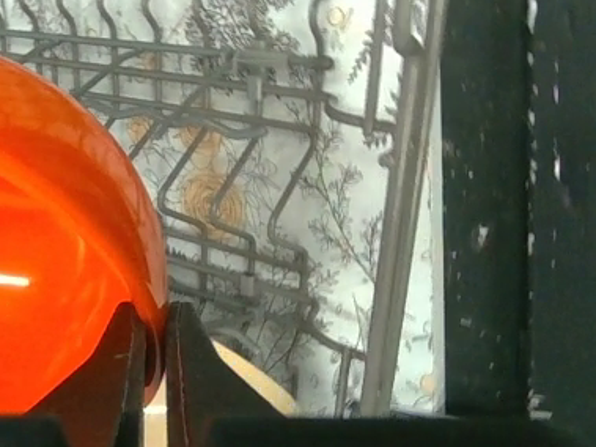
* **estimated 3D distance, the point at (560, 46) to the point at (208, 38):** 15 cm
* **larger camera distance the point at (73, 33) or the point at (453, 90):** the point at (73, 33)
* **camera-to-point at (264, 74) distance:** 31 cm
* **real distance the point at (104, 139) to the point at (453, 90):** 19 cm
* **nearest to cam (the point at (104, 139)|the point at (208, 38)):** the point at (104, 139)
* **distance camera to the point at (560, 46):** 26 cm
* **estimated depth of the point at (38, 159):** 11 cm
